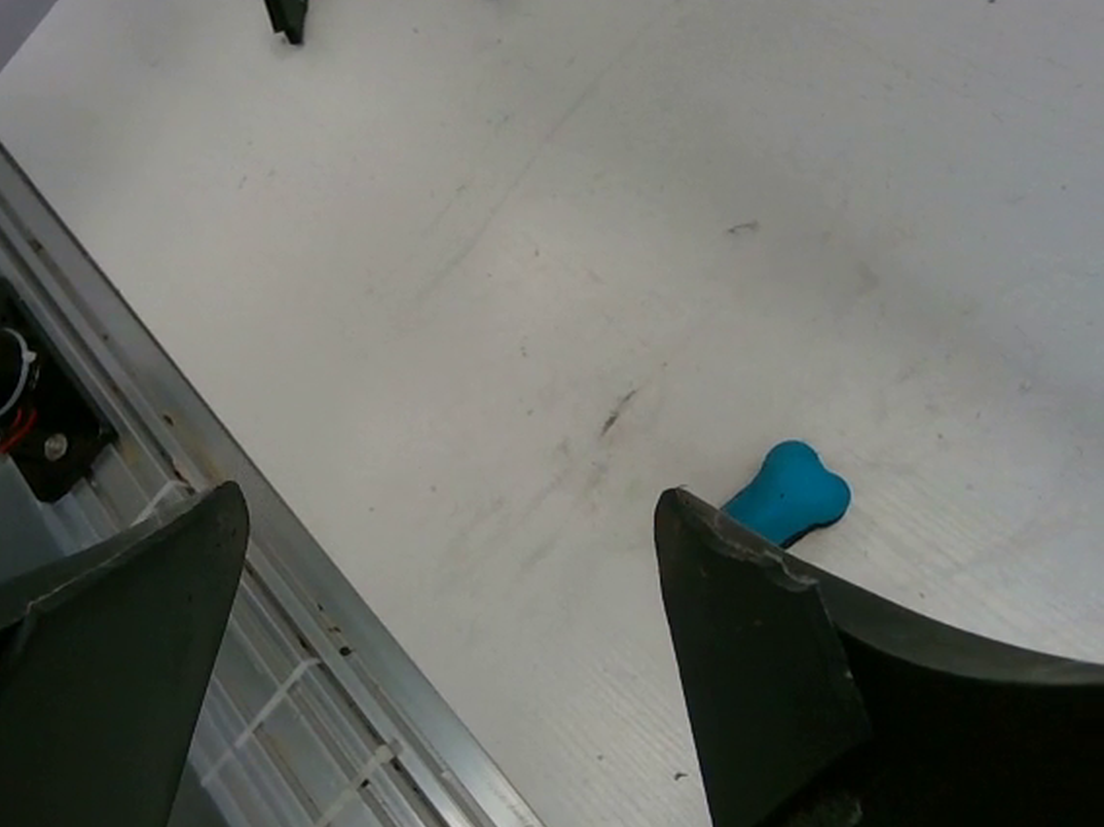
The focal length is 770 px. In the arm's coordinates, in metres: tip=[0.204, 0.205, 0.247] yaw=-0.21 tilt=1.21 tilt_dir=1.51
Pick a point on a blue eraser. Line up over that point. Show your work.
Blue eraser: at (795, 495)
Spot straight below the gripper: (652, 590)
Error right in the image ≈ 0.067 m
Error up in the image ≈ 0.036 m
Image right, in the arm's axes = (cos(yaw), sin(yaw)) = (cos(-0.21), sin(-0.21)) = (0.978, -0.208)
Image up, in the arm's axes = (-sin(yaw), cos(yaw)) = (0.208, 0.978)
Move = error right × image right + error up × image up = 0.067 × (0.978, -0.208) + 0.036 × (0.208, 0.978) = (0.073, 0.021) m
New position = tip + move = (0.204, 0.205) + (0.073, 0.021) = (0.277, 0.226) m
Length of the move = √(0.073² + 0.021²) = 0.076 m
Lined up already (within 0.02 m)? 0.076 ≥ 0.02, so no
